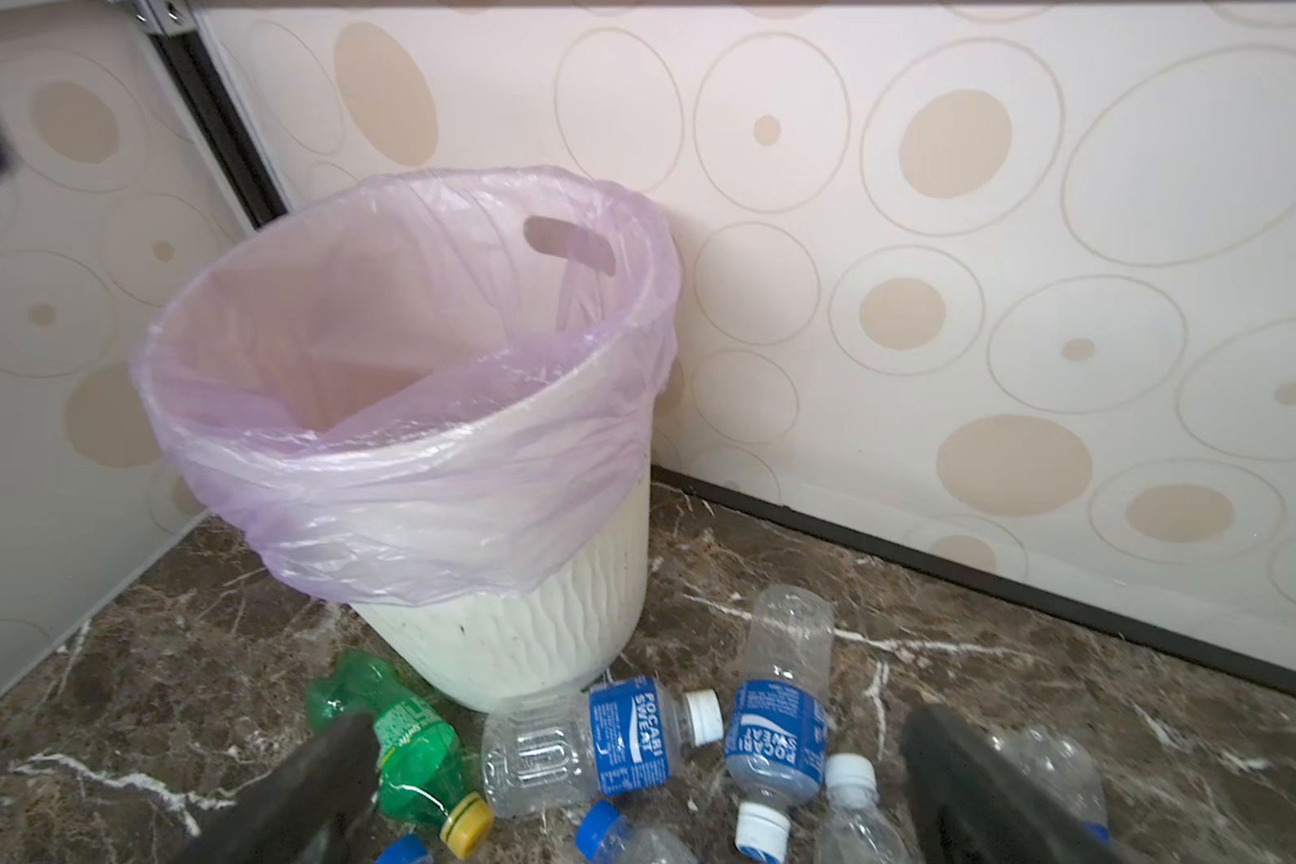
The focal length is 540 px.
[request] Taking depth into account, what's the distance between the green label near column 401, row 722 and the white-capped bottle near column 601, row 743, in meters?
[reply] 0.138
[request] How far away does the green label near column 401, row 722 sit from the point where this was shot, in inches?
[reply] 14.5
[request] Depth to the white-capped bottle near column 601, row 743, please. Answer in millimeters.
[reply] 350
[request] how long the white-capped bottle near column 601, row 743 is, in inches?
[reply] 6.3
